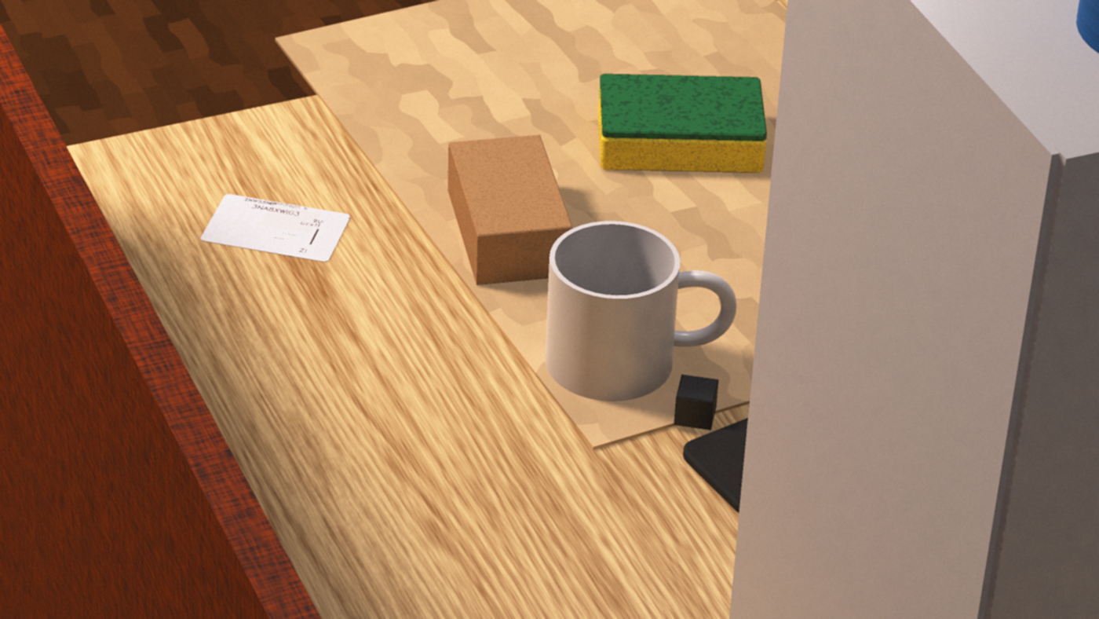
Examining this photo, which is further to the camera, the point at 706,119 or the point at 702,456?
the point at 706,119

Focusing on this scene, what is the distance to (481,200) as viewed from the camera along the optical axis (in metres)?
1.963

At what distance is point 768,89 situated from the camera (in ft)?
7.052

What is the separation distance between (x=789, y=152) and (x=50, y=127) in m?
0.378

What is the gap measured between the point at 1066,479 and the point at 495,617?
479 millimetres

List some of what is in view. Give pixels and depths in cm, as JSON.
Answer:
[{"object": "box", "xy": [506, 206], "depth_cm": 195.8}, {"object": "block", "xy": [695, 402], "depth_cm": 183.8}]

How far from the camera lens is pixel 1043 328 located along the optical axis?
49.64 inches

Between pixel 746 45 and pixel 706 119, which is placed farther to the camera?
pixel 746 45

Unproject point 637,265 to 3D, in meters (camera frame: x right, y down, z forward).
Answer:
(0.054, -0.027, 1.896)

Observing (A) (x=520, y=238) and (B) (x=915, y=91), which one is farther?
(A) (x=520, y=238)

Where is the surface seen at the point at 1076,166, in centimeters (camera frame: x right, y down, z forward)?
(20.8, -5.6, 121.3)

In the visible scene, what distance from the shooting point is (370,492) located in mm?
1798

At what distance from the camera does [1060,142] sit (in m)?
1.219

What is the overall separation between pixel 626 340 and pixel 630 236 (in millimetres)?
77

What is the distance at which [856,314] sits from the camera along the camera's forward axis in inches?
55.82

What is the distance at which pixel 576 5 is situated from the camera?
2230mm

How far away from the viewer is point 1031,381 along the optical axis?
127.7cm

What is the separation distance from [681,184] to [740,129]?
5.4cm
